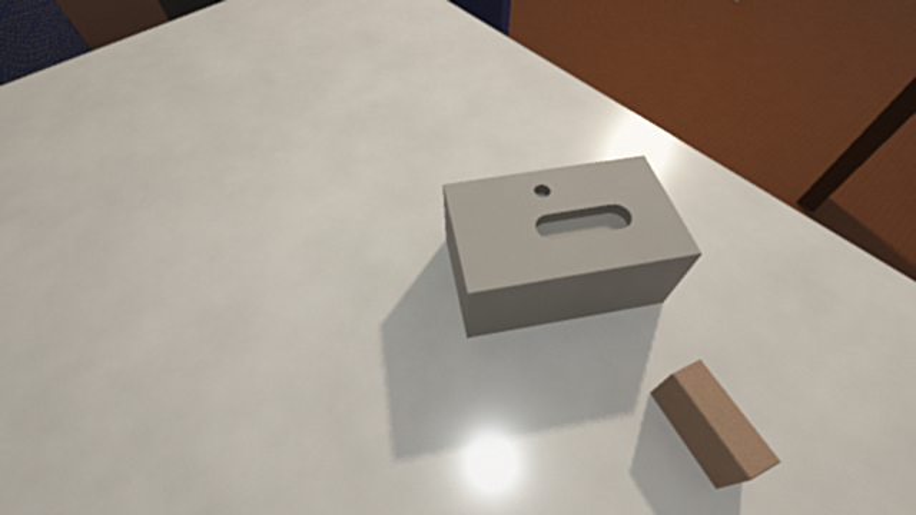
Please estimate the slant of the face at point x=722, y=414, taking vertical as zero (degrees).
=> 90 deg
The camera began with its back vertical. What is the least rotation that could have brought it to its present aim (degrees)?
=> 57 deg
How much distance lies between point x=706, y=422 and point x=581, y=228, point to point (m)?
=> 0.13 m
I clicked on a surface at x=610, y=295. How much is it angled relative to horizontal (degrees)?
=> 90 deg
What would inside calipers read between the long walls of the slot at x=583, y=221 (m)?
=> 0.02 m
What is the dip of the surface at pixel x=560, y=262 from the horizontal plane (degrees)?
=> 0 deg
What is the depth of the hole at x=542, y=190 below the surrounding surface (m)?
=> 0.01 m
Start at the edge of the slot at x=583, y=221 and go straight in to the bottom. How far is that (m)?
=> 0.01 m
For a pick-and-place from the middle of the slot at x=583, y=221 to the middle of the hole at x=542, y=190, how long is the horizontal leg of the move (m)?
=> 0.04 m
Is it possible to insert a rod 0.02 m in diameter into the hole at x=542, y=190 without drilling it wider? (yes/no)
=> No
